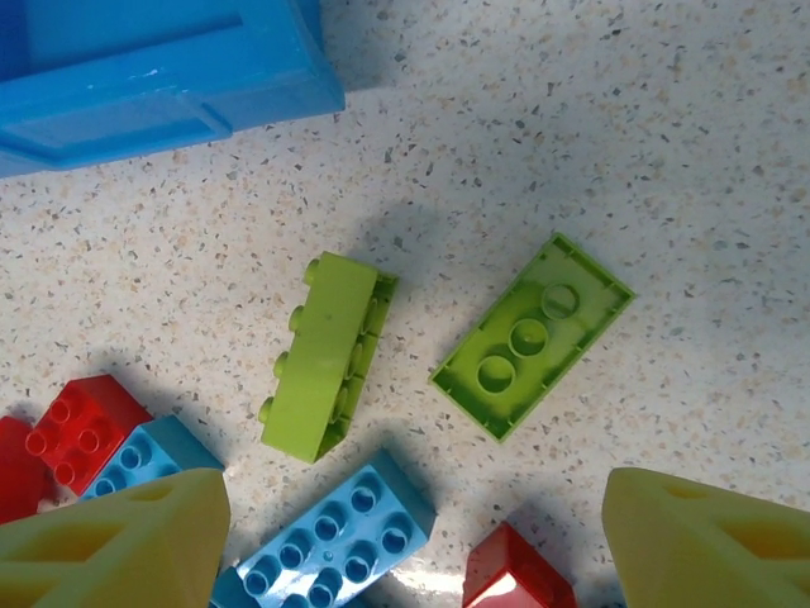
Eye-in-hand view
| the light blue brick near 372,522 in-plane TCP correction | Left 0.013 m, down 0.062 m |
| range to the yellow-green lego near 322,373 from gripper tips | 0.069 m |
| fingers to the light blue brick near 372,522 forward along the approach axis | 0.046 m |
| lateral gap from the gripper to the red lego near 94,414 | Left 0.118 m |
